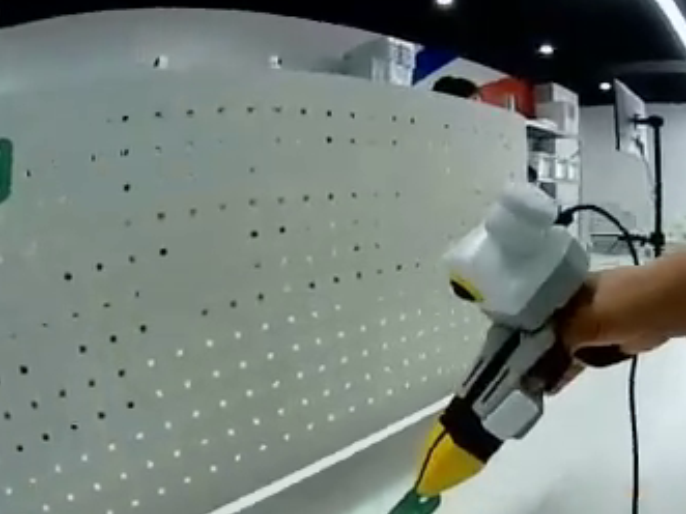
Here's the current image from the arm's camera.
- How far is the spot at pixel (x=158, y=160) from where the picture was taken? (Unit: centimeters) Number only.
= 30.8
- Range to the spot at pixel (x=208, y=461)? (Unit: centimeters) Number only.
= 33.1
- For this image, determine the depth of the spot at pixel (x=152, y=247). (Unit: centimeters) Number only.
= 30.9
- Estimate how far from the lens the spot at pixel (x=465, y=444) is. (Unit: centimeters) Number only.
= 23.1
- Which of the spot at pixel (x=345, y=287) and the spot at pixel (x=156, y=442) is at the greater distance from the camera?
= spot at pixel (x=345, y=287)
- depth of the spot at pixel (x=670, y=351)
(Unit: centimeters) Number only.
= 55.7
